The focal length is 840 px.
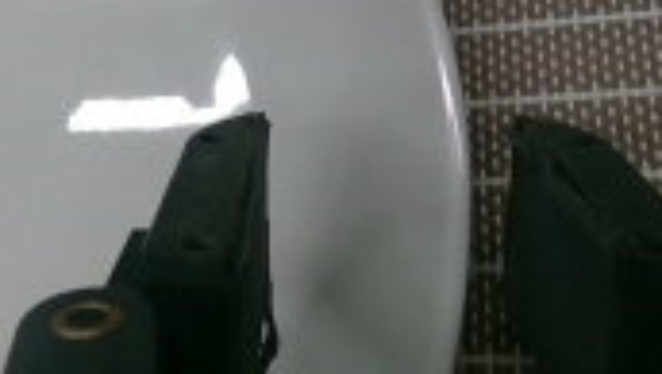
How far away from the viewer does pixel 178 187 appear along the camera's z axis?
80mm

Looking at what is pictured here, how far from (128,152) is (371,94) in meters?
0.043

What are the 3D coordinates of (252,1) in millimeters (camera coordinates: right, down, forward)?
(-12, -27, 121)

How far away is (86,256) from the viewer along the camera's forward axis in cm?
12.2

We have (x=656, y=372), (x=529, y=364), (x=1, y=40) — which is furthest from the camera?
(x=1, y=40)

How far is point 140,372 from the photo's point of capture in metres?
0.063

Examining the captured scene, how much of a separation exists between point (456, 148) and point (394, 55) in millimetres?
14

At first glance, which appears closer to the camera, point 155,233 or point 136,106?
point 155,233

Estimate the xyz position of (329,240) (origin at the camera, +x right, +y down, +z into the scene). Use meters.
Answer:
(0.000, 0.006, 0.098)

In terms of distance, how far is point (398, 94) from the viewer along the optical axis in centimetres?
9.8

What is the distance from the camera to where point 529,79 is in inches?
5.02

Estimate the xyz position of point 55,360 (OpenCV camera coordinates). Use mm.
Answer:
(-21, 13, 64)

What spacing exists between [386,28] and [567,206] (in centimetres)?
3.7

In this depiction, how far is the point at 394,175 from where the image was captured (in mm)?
96

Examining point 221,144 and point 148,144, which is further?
point 148,144

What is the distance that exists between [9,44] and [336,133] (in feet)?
0.247

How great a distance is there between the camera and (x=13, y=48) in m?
0.146

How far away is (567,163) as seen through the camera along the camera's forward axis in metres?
0.082

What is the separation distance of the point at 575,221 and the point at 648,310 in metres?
0.010

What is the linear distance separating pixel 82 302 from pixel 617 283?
0.143ft

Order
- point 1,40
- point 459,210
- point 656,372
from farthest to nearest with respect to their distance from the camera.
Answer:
point 1,40, point 459,210, point 656,372

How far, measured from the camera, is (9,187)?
0.134 meters
